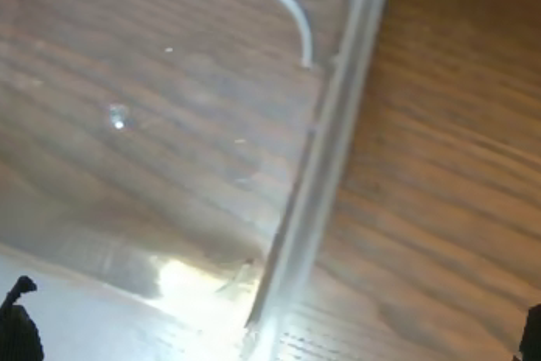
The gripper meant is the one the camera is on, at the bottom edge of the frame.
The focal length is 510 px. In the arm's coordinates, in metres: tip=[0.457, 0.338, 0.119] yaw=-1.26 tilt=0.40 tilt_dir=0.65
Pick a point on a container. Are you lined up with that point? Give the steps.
Container: at (78, 50)
Spot straight below the gripper: (318, 228)
Offset right in the image ≈ -0.110 m
Offset up in the image ≈ 0.079 m
Image right, in the arm's axes = (cos(yaw), sin(yaw)) = (cos(-1.26), sin(-1.26)) = (0.306, -0.952)
Image up, in the arm's axes = (-sin(yaw), cos(yaw)) = (0.952, 0.306)
Move = offset right * image right + offset up * image up = -0.110 * (0.306, -0.952) + 0.079 * (0.952, 0.306) = (0.042, 0.129) m
New position = tip + move = (0.457, 0.338) + (0.042, 0.129) = (0.499, 0.467) m
Distance to move = sqrt(0.042^2 + 0.129^2) = 0.136 m
Lined up (within 0.02 m)? 0.136 >= 0.02, so no
